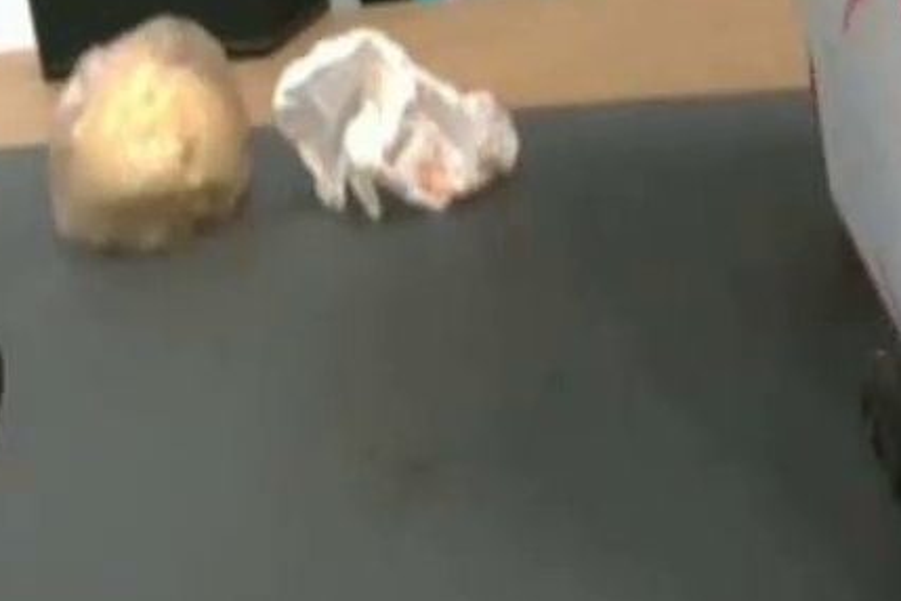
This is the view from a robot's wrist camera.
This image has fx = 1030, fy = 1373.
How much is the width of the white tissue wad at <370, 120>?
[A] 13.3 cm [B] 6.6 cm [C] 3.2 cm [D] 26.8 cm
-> B
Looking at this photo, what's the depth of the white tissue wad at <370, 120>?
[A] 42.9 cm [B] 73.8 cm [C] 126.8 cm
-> A
